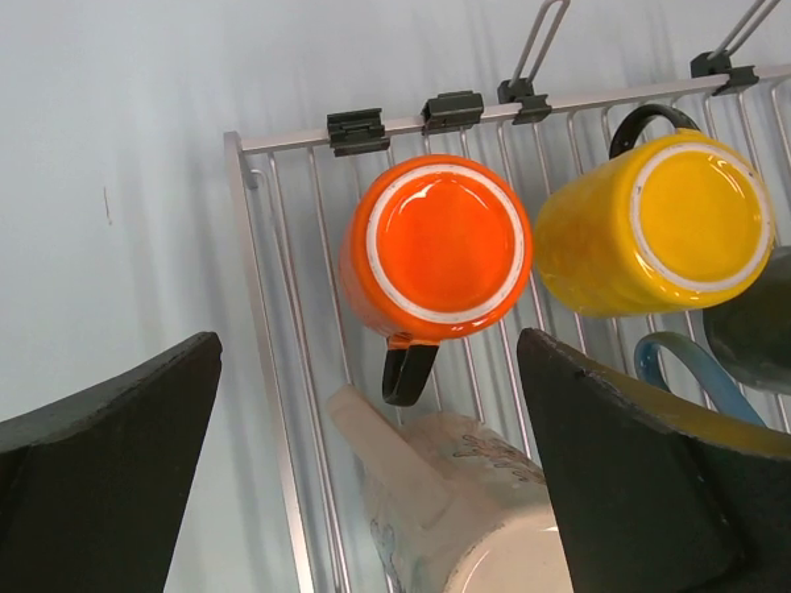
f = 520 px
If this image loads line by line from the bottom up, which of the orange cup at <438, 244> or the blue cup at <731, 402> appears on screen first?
the blue cup
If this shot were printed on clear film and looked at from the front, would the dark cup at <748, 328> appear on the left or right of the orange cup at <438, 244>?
right
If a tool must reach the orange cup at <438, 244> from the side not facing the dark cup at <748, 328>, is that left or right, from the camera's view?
left
